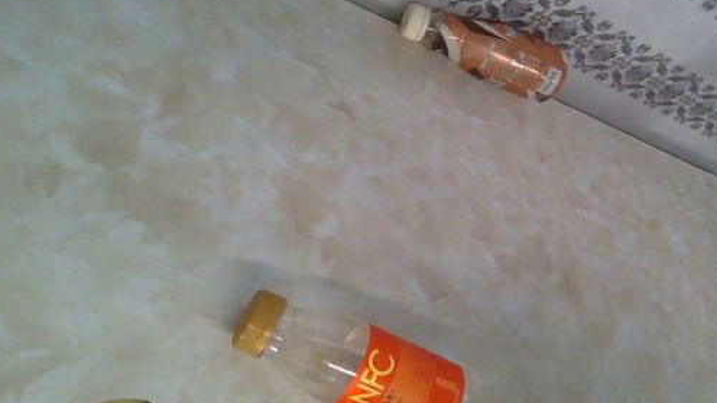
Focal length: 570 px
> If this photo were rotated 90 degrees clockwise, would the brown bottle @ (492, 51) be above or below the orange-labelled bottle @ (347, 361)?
below
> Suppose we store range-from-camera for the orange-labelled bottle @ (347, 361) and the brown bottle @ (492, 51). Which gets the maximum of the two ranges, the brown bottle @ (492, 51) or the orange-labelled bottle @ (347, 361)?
the brown bottle
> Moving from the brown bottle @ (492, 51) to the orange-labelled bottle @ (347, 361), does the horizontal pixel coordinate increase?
no
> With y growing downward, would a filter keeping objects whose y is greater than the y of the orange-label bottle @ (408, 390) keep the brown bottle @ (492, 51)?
no
